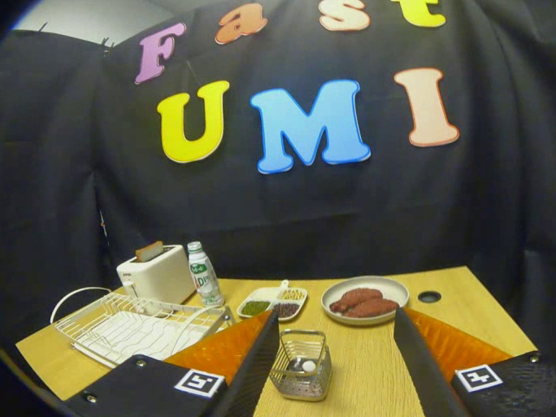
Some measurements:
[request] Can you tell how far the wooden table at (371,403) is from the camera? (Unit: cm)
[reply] 25.1 cm or so.
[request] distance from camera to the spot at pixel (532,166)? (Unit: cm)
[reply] About 50.7 cm from the camera.
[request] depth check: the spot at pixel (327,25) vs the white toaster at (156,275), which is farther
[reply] the spot at pixel (327,25)
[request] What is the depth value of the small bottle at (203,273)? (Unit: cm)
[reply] Looks like 62.6 cm.
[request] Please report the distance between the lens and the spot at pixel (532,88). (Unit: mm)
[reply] The spot at pixel (532,88) sits about 432 mm away.
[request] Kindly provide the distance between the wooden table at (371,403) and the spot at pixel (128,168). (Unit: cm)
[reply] approx 113.3 cm
